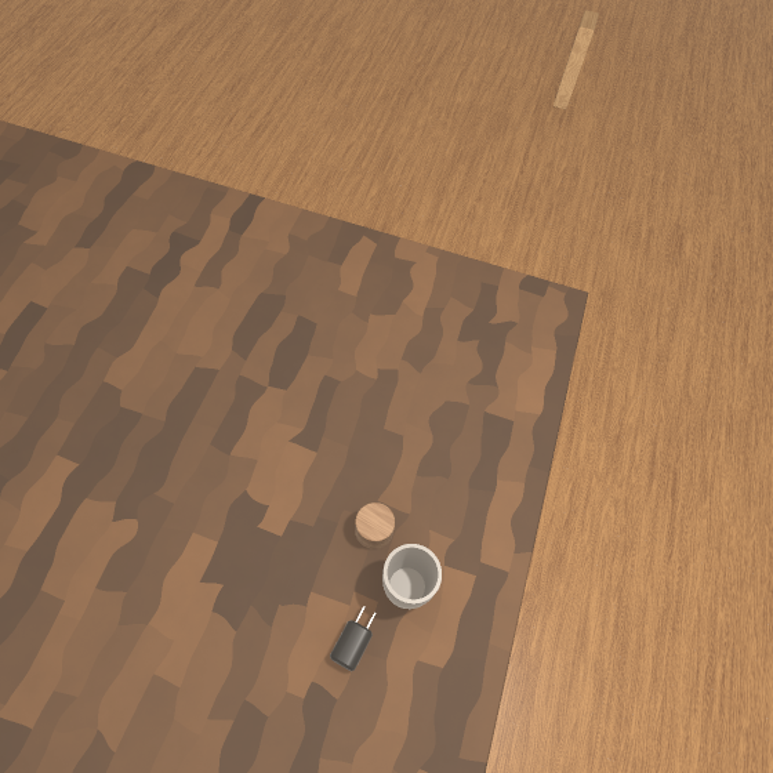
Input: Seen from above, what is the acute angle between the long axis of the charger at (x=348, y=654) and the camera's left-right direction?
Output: 62°
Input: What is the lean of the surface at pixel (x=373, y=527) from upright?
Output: 90°
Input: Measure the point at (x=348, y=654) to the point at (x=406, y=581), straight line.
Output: 97 millimeters
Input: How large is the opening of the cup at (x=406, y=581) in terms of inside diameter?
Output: 50 millimeters
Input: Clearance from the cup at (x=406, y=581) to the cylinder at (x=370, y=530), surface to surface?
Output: 22 millimeters
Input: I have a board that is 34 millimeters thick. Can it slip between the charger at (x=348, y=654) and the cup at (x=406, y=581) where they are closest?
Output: No
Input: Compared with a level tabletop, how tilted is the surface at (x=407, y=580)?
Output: 0°
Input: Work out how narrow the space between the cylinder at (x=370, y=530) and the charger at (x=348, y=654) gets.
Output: 63 millimeters
